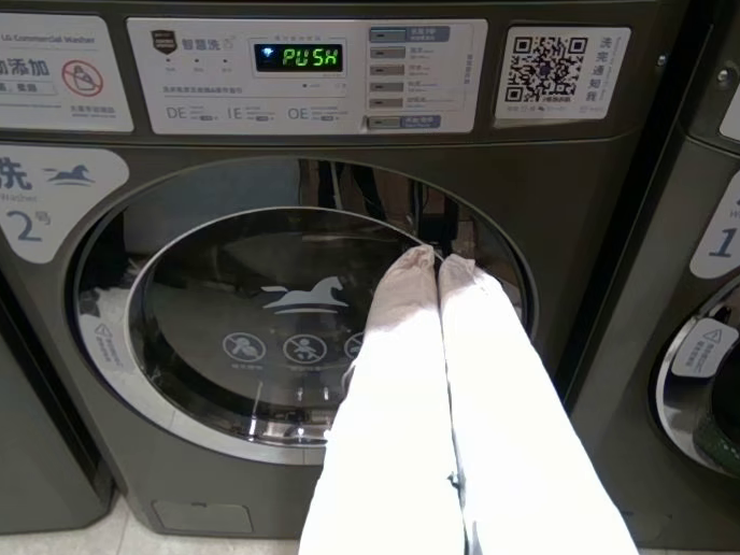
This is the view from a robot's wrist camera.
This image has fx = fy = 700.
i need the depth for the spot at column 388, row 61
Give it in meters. I'd say 0.578 m.
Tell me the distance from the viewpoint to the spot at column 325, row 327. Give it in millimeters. The camera is 834 mm from the spot at column 325, row 327.
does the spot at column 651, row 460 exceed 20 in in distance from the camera yes
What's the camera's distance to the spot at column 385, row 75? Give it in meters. It's about 0.588 m away.
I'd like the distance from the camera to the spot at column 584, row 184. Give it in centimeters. 69.2 cm, roughly.
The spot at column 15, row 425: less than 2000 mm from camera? yes
